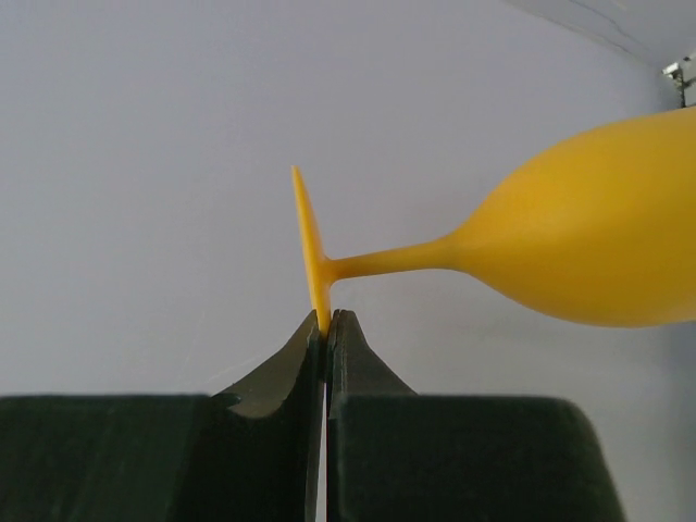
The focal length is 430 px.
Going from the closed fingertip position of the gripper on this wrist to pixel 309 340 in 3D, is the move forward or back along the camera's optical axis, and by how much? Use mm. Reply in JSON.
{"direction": "back", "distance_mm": 40}

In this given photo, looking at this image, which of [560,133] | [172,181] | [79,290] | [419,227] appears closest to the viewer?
[79,290]

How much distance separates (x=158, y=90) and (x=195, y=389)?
193 mm

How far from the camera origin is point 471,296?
328mm

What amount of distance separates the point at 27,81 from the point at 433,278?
28.8cm

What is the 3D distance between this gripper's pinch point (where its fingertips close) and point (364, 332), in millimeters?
148

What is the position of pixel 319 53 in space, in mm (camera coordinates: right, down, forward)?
(-25, -162, 323)

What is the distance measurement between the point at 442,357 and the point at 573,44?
1.156 feet

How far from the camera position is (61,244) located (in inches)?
9.49

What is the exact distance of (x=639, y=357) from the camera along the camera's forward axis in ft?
1.235

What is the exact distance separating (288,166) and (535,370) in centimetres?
24.6

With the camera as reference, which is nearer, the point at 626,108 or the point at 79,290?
the point at 79,290

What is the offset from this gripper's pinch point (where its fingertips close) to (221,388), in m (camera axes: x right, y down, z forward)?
(-0.071, 0.055, 0.106)

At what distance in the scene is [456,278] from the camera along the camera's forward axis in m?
0.326

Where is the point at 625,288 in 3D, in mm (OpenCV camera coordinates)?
(81, 6, 124)

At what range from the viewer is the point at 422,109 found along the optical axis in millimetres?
346

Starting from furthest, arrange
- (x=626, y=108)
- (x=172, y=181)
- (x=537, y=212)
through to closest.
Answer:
1. (x=626, y=108)
2. (x=172, y=181)
3. (x=537, y=212)

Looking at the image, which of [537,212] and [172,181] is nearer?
[537,212]

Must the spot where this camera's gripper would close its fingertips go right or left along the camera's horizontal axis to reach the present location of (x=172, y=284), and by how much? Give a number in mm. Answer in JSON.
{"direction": "left", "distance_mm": 102}

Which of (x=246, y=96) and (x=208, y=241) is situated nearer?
(x=208, y=241)

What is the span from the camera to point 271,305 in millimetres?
276

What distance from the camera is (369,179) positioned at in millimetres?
317

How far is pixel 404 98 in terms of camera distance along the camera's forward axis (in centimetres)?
34.2

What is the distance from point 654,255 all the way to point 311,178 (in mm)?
224

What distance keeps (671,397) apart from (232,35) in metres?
0.474

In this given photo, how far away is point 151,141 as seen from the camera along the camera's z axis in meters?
0.269

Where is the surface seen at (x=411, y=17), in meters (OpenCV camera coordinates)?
(0.051, -0.212, 0.361)
